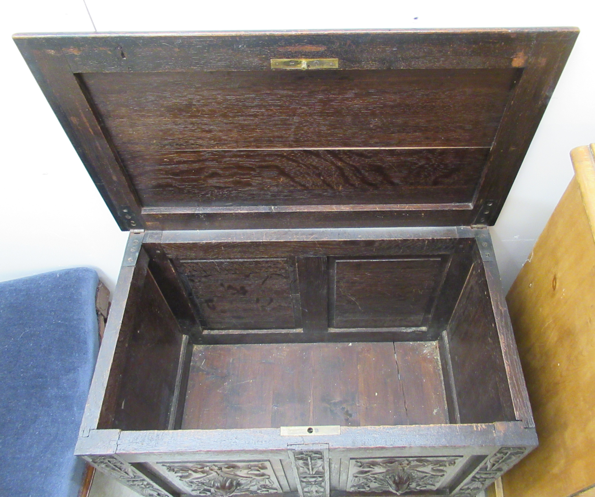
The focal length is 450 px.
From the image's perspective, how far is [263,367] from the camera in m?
1.48

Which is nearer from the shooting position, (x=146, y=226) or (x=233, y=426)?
(x=146, y=226)

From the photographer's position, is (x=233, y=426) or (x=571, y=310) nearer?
(x=571, y=310)

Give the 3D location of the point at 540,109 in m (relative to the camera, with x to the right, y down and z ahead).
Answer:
(0.48, -0.27, 0.89)

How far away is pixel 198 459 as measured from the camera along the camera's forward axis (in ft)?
3.13

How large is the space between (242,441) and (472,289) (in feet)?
2.26

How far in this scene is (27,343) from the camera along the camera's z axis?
1.31 metres

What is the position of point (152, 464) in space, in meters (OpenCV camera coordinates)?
(-0.32, 0.47, 1.00)

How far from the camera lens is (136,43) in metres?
0.78

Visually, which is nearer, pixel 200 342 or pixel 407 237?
pixel 407 237

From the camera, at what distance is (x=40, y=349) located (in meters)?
1.30

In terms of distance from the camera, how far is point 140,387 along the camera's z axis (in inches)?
45.0

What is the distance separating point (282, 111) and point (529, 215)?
0.74m

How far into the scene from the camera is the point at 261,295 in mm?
1350

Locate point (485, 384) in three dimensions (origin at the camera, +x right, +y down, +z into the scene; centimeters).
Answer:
(46, 33, 111)

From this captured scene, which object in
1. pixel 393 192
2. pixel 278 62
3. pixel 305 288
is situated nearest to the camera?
pixel 278 62

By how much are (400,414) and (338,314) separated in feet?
1.15

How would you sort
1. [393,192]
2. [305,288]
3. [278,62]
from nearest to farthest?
[278,62], [393,192], [305,288]

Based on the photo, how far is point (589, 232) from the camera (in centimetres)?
86

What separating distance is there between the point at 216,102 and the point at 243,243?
38cm

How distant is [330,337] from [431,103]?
0.85 metres

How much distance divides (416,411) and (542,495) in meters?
0.40

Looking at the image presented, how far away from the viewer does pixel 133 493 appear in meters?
1.40
